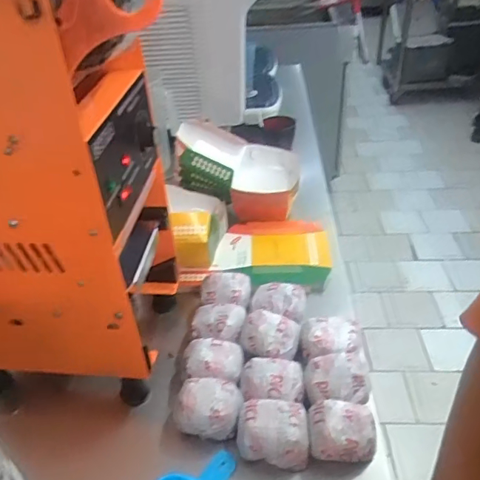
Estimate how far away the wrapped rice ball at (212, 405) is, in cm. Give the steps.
Edge pixels: (172, 409), (240, 409)
Real size ~ 8.4 cm
Size in the image = 240 - 172 = 68 px
Focal length ~ 490 px
Depth = focal length * real size / size in the image = 490 * 8.4 / 68 = 60.5 cm
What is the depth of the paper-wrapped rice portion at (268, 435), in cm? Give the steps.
Edge pixels: (236, 435), (308, 435)
Real size ~ 8.4 cm
Size in the image = 308 - 236 = 72 px
Depth = focal length * real size / size in the image = 490 * 8.4 / 72 = 57.2 cm
